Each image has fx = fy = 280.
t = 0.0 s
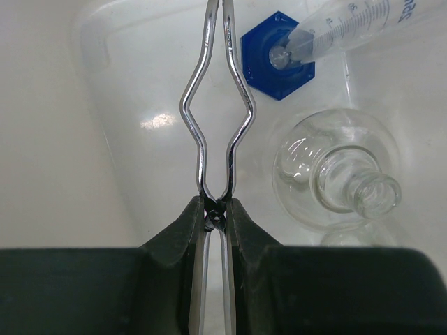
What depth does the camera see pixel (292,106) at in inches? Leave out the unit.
7.9
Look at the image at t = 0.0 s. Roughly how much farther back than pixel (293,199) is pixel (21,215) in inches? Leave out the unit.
1.8
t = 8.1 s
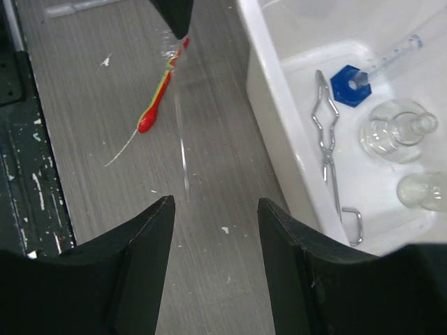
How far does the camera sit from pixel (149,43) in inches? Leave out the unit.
14.9
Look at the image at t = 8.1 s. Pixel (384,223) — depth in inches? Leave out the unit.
14.1
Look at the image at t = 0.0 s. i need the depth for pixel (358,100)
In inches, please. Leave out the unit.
7.7
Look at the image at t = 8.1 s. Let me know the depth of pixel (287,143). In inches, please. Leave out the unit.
7.5
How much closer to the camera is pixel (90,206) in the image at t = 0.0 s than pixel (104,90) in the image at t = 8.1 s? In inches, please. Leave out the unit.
6.2
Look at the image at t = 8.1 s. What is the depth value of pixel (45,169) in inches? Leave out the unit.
14.2
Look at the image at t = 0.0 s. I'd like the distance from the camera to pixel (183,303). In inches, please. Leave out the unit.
2.4
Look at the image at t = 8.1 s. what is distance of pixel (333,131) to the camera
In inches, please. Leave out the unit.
14.4
